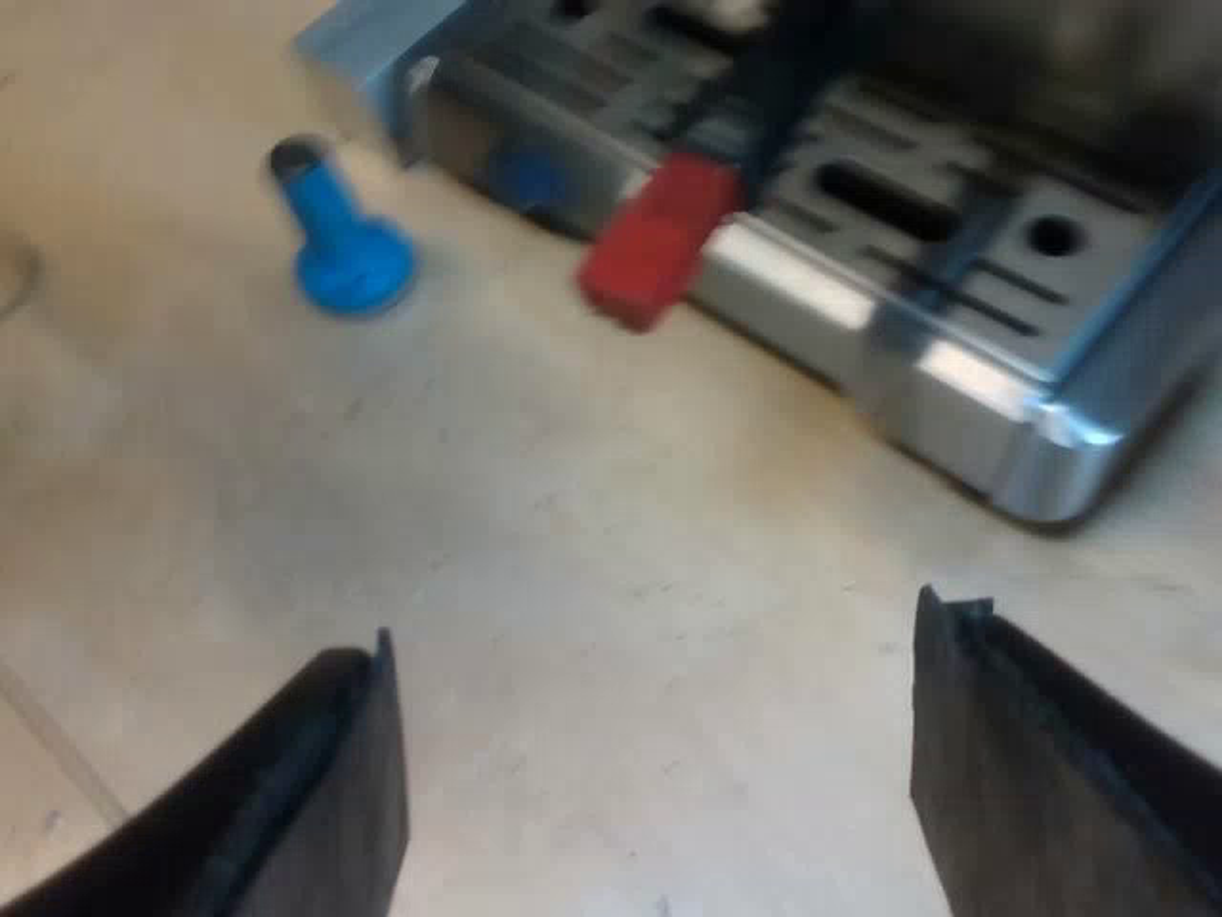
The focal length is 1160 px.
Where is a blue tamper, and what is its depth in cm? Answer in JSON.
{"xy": [344, 239], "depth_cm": 47.4}
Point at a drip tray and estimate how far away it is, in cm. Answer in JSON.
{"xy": [917, 287], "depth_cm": 39.5}
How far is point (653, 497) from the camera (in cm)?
43.0
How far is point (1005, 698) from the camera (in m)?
0.099
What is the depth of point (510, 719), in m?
0.391
